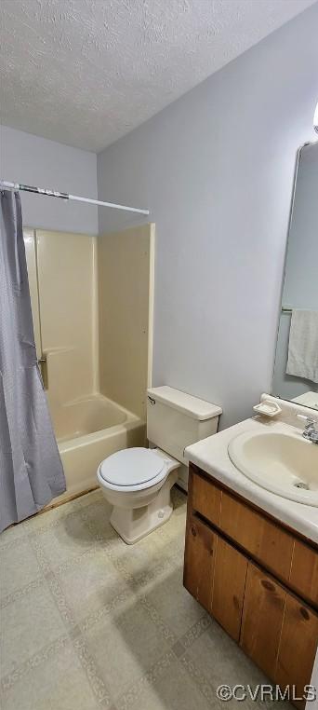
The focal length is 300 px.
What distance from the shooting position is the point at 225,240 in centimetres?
154

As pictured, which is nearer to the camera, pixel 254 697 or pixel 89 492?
pixel 254 697

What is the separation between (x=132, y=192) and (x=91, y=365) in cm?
145

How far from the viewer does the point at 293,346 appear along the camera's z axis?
1.33 meters

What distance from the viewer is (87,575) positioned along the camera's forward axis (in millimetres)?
1443

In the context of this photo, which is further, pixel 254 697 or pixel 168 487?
pixel 168 487

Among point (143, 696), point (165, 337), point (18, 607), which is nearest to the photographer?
point (143, 696)

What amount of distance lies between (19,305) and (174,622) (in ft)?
5.41

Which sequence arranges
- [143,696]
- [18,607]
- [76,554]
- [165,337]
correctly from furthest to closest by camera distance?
[165,337] > [76,554] > [18,607] > [143,696]

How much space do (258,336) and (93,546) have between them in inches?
55.0

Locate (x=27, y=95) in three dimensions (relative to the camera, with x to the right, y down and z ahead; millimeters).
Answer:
(-746, -1467, 1710)

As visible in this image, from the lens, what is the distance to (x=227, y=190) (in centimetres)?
150

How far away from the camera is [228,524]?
3.26 ft

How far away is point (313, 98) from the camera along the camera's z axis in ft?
3.76

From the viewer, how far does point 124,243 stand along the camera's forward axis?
87.6 inches

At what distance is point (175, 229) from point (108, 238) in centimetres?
79

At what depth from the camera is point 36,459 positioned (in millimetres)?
1727

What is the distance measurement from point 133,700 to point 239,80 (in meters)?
2.49

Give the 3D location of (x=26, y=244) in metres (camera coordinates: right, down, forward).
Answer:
(-0.97, -0.81, 2.21)

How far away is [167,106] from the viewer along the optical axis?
176cm

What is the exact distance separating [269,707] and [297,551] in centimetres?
68

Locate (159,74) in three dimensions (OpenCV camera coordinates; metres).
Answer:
(0.00, -1.39, 1.50)

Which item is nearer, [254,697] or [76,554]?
[254,697]
